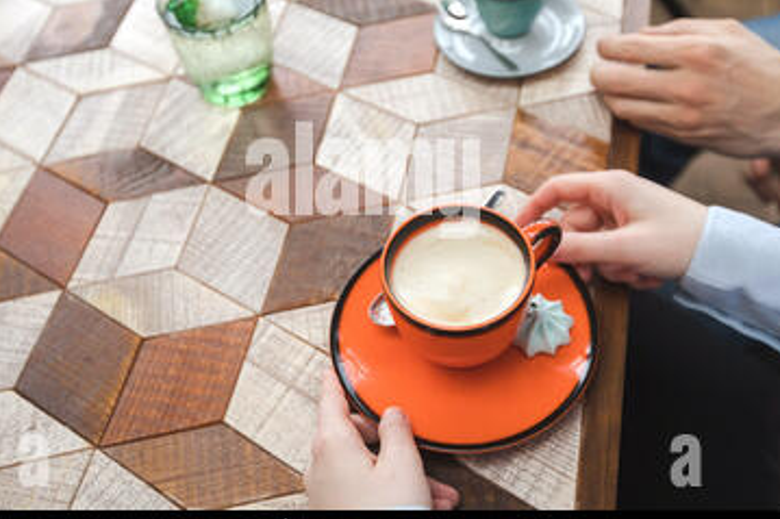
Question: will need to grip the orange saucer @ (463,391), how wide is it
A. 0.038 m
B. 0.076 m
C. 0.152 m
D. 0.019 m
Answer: C

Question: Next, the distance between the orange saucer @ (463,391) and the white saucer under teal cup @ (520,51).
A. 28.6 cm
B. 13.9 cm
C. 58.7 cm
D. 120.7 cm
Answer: A

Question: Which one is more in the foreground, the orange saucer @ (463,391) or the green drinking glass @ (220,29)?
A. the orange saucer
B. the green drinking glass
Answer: A

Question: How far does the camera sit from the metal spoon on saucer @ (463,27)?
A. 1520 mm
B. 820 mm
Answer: B

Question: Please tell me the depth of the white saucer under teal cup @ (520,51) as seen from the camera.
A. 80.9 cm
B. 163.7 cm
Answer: A

